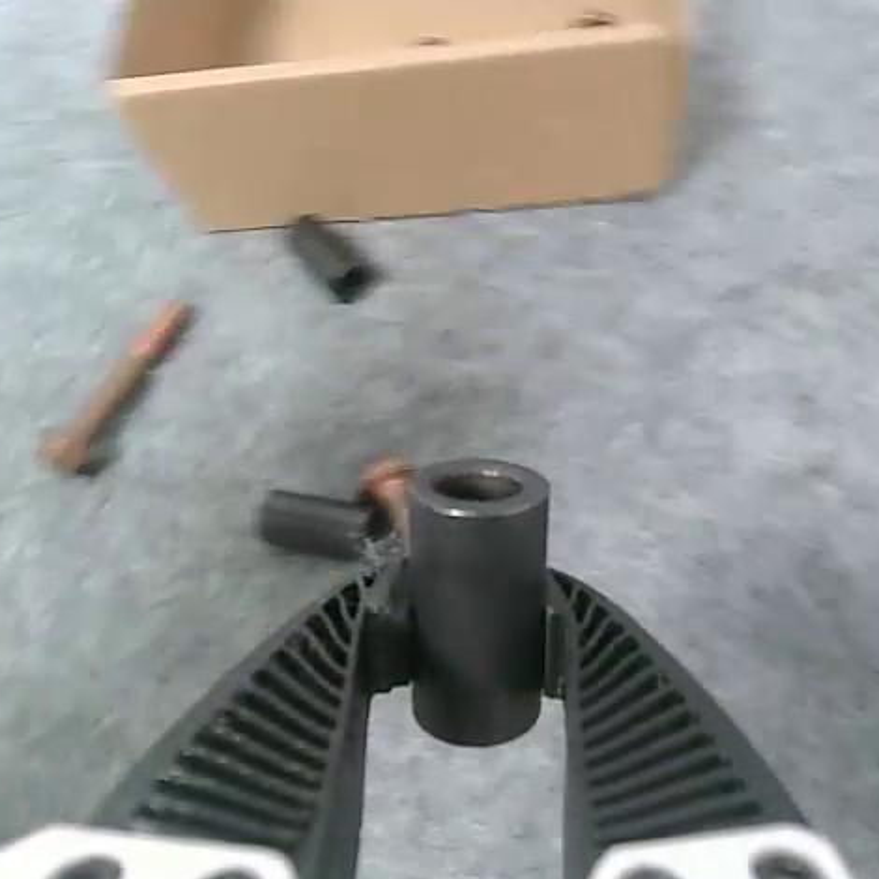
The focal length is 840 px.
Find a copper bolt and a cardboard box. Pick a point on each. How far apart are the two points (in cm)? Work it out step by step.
Copper bolt: at (66, 447), depth ~ 27.8 cm
Cardboard box: at (277, 111), depth ~ 28.3 cm
Offset in the image plane ~ 13.2 cm
Depth offset = 28.3 - 27.8 = 0.5 cm
Straight-line distance = sqrt(offset in the image plane**2 + depth offset**2) = sqrt(13.2**2 + 0.5**2) = 13.2 cm
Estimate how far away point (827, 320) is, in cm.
28.5
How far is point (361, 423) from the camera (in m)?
0.287
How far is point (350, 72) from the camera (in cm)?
26.8
